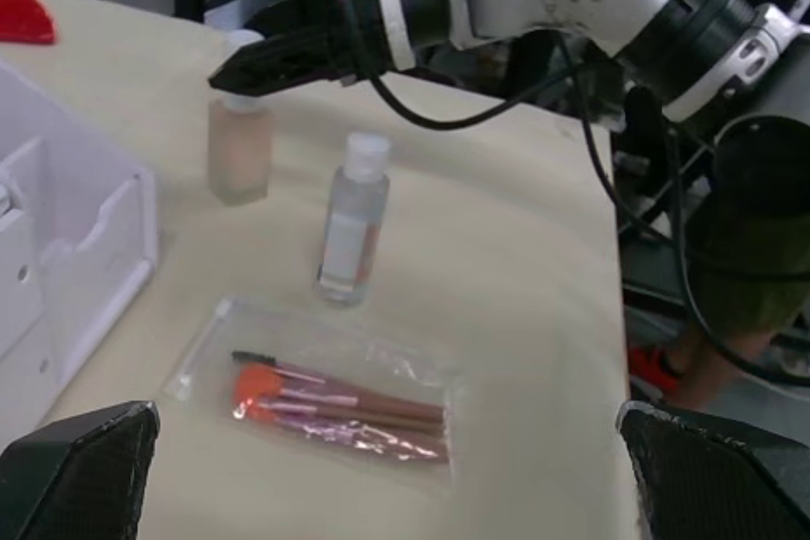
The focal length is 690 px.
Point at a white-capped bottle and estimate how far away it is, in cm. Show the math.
Position in the image: (359, 189)
Edges: (328, 213), (381, 224)
Size in the image = sqrt((381 - 328)**2 + (224 - 213)**2) = 54 px
True size ~ 3.1 cm
Distance from the camera = focal length * true size / size in the image = 690 * 3.1 / 54 = 39.6 cm
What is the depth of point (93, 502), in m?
0.075
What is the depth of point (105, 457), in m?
0.079
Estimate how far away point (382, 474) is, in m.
0.335
